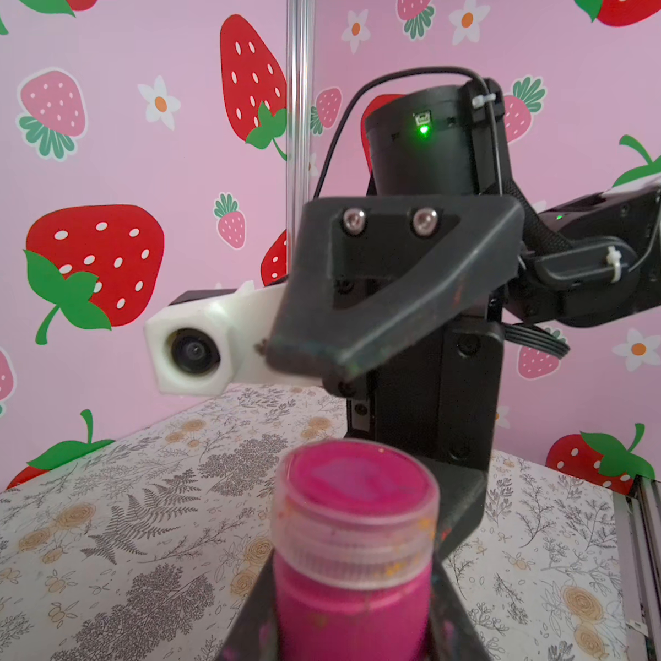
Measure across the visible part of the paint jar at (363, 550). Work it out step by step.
True size: about 3.0 cm
Edge pixels: (275, 550), (432, 550)
Size in pixels = 432 - 275 = 157 px
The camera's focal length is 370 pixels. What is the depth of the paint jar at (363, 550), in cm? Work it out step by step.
Distance from the camera = focal length * true size / size in pixels = 370 * 3.0 / 157 = 7.1 cm
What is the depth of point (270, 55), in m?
0.70
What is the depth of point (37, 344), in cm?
49.8
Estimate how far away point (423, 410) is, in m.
0.15
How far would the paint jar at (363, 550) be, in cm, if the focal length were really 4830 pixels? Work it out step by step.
Distance from the camera = focal length * true size / size in pixels = 4830 * 3.0 / 157 = 92.3 cm
